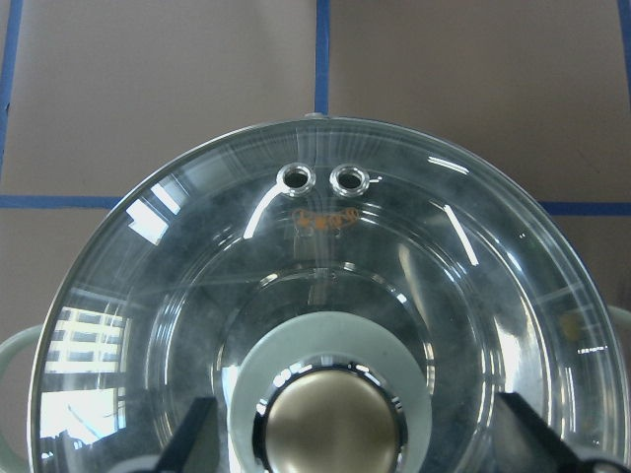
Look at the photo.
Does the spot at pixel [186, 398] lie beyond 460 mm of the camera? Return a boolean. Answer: false
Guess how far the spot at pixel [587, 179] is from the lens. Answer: 33.4 cm
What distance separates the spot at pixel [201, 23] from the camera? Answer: 35.4 cm
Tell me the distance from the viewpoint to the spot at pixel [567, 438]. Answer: 18.5 cm
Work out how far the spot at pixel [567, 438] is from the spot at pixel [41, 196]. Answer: 36.1 cm
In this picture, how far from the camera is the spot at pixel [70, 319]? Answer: 18.7 cm
